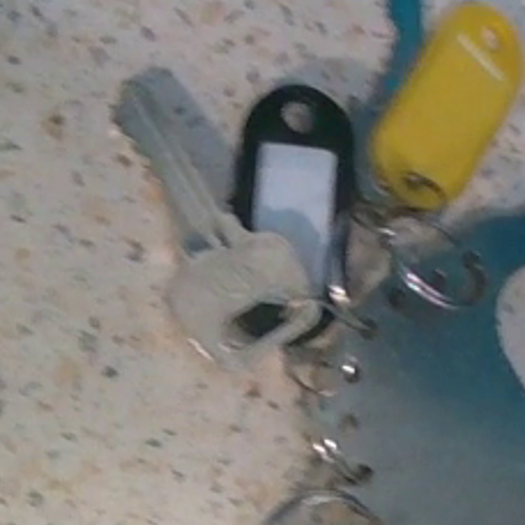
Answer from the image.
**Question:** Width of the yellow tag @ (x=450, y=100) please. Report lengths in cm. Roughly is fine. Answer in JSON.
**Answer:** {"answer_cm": 2}

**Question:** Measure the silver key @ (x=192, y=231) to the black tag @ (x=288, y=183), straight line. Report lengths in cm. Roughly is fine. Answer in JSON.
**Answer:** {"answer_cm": 2}

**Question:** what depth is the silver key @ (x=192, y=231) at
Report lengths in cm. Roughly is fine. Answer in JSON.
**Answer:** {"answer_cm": 16}

